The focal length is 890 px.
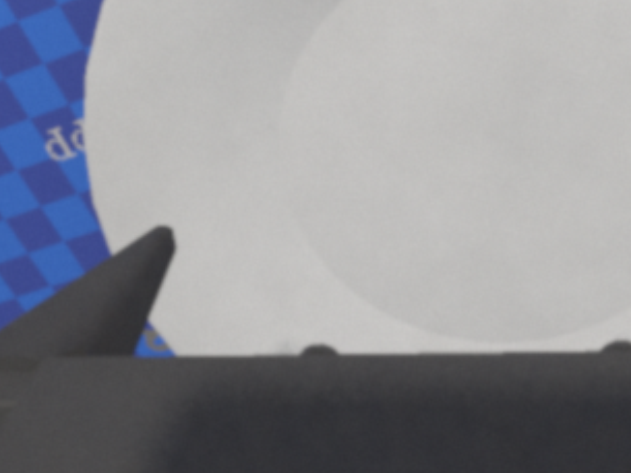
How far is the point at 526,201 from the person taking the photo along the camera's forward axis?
0.880 ft

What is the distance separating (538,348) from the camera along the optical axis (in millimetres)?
296

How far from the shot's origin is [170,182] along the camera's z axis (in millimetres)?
272

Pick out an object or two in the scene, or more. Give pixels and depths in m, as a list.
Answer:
- plate [507,62]: 0.246 m

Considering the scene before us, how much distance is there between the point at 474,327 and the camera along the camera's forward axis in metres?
0.296

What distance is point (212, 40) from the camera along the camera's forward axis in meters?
0.249

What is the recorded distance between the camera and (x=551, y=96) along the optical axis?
249mm

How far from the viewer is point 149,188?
0.891ft
